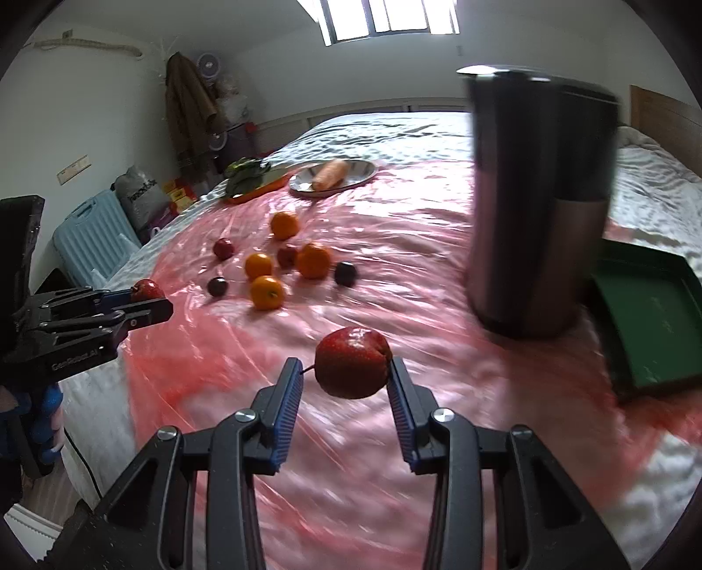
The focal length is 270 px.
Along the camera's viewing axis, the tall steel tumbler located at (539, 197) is 13.3 centimetres out.
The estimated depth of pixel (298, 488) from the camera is 13.6 centimetres.
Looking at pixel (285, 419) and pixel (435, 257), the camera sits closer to pixel (285, 419).
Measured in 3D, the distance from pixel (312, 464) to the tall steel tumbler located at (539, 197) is 22.7 centimetres.
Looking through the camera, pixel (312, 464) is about 14.8 centimetres away.
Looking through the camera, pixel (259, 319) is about 27.3 centimetres away.
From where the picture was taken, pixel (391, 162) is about 56.9 centimetres away.
